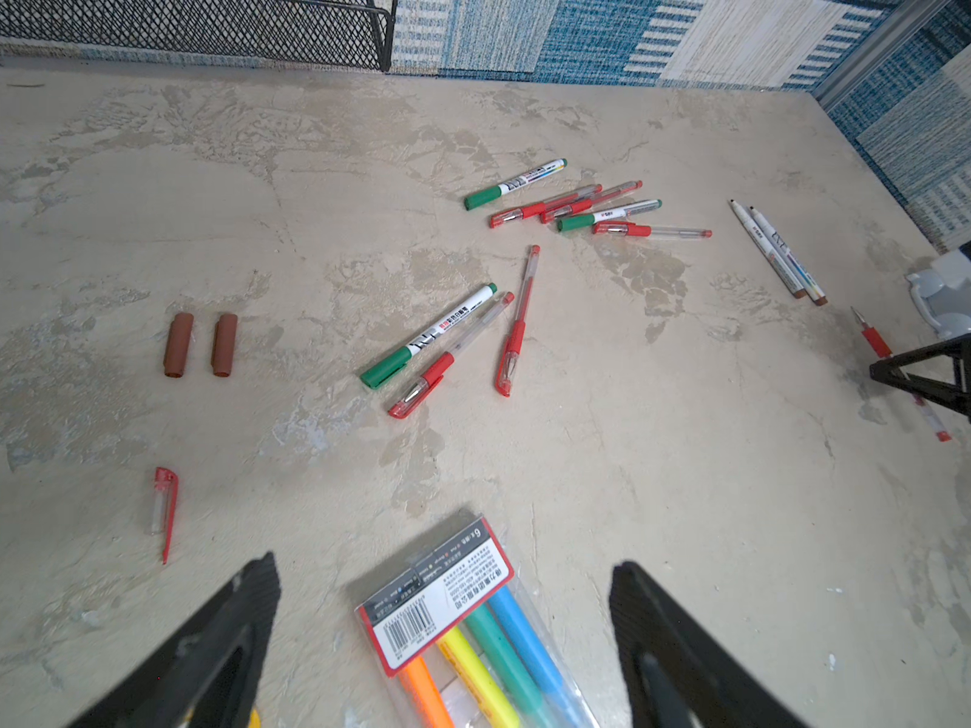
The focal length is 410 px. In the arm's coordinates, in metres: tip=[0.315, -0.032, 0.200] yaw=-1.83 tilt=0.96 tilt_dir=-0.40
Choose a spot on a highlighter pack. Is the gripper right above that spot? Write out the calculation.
Highlighter pack: pixel (488, 636)
Where the gripper would land: (382, 584)
Error right in the image ≈ 0.065 m
Error up in the image ≈ -0.027 m
Image right, in the arm's axes = (cos(yaw), sin(yaw)) = (cos(-1.83), sin(-1.83)) = (-0.256, -0.967)
Image up, in the arm's axes = (-sin(yaw), cos(yaw)) = (0.967, -0.256)
Move = error right · image right + error up · image up = 0.065 · (-0.256, -0.967) + (-0.027) · (0.967, -0.256) = (-0.043, -0.056) m
New position = tip + move = (0.315, -0.032) + (-0.043, -0.056) = (0.272, -0.088) m
Length of the move = √((-0.043)² + (-0.056)²) = 0.071 m
Lined up (within 0.02 m)? 0.071 ≥ 0.02, so no
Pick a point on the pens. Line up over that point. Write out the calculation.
Pens: pixel (429, 335)
Where the gripper would land: (382, 584)
Error right in the image ≈ 0.028 m
Error up in the image ≈ 0.163 m
Image right, in the arm's axes = (cos(yaw), sin(yaw)) = (cos(-1.83), sin(-1.83)) = (-0.256, -0.967)
Image up, in the arm's axes = (-sin(yaw), cos(yaw)) = (0.967, -0.256)
Move = error right · image right + error up · image up = 0.028 · (-0.256, -0.967) + 0.163 · (0.967, -0.256) = (0.150, -0.069) m
New position = tip + move = (0.315, -0.032) + (0.150, -0.069) = (0.465, -0.101) m
Length of the move = √(0.150² + (-0.069)²) = 0.165 m
Lined up to begin with (within 0.02 m)? 0.165 ≥ 0.02, so no
